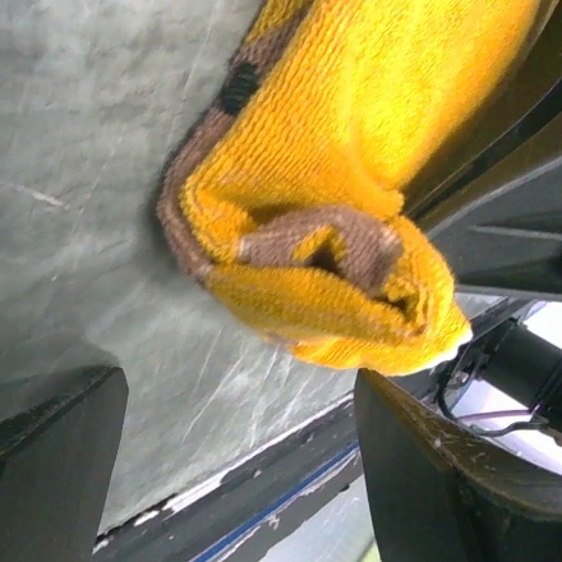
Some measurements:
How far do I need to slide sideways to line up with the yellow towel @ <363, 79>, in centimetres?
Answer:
3.0 centimetres right to line up with the yellow towel @ <363, 79>.
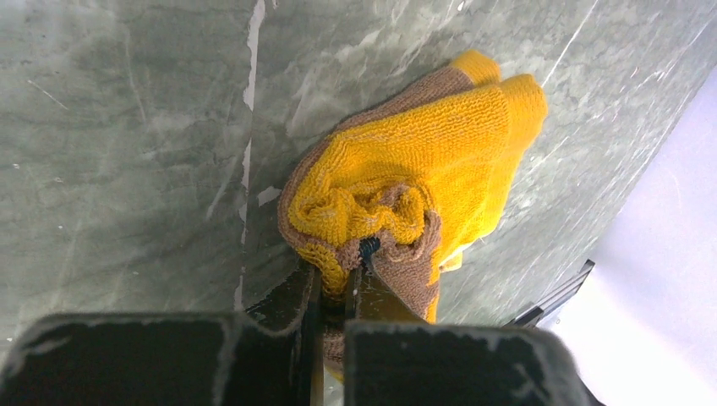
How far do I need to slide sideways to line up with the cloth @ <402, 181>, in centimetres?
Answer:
2.2 centimetres right to line up with the cloth @ <402, 181>.
